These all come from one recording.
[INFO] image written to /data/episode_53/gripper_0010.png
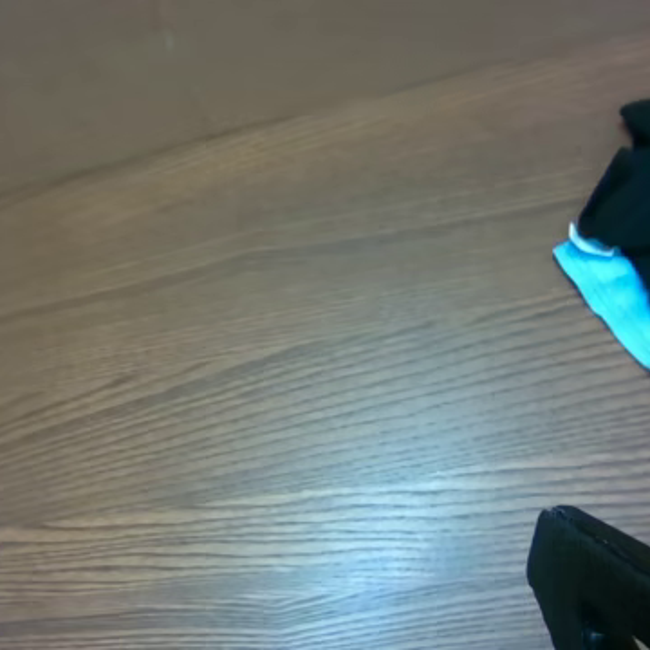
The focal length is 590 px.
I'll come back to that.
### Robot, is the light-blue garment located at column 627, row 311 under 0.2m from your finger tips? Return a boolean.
False

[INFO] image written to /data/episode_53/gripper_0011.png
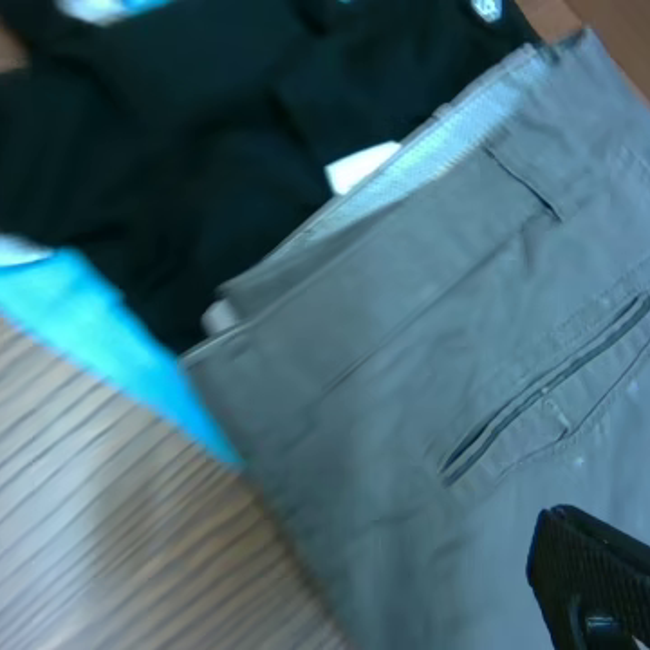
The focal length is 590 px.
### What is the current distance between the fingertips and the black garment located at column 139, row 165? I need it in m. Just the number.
0.192

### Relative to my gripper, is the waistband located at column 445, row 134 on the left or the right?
right

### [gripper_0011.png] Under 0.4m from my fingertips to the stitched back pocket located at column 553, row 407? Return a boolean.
True

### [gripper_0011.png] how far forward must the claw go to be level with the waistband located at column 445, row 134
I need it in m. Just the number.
0.199

